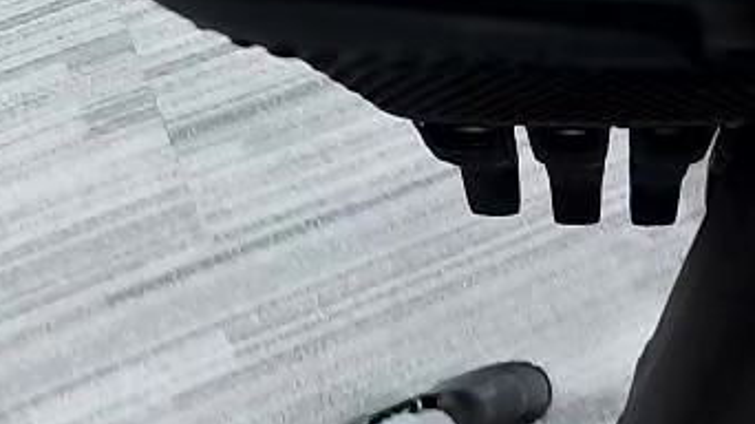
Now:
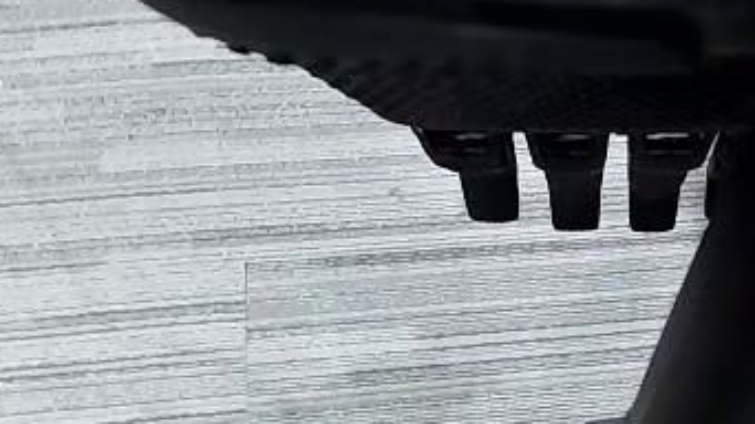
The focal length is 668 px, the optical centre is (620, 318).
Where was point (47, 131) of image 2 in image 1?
out of view
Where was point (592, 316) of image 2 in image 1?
out of view
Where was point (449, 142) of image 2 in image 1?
on the gripper
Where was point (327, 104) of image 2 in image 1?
[380, 364]
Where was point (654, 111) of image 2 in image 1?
on the gripper
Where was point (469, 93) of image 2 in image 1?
on the gripper
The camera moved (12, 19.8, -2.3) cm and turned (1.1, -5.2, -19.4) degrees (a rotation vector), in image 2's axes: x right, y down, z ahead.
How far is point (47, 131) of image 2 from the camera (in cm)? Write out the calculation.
Match in image 1: out of view, so can't triangulate
Estimated depth: about 62.4 cm
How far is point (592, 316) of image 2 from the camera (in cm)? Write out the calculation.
Match in image 1: out of view, so can't triangulate
Estimated depth: about 63.5 cm
